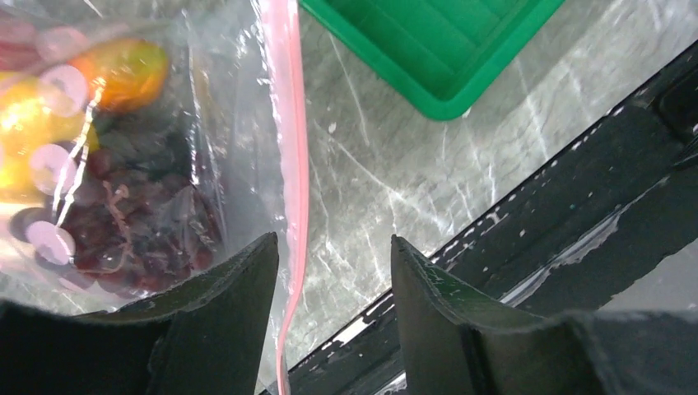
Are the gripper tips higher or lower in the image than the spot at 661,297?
In the image, the gripper tips appear higher than the spot at 661,297.
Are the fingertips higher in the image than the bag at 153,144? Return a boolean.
False.
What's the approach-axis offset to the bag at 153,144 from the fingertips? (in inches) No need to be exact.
3 inches in the pointing direction.
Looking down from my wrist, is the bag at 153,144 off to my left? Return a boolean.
true
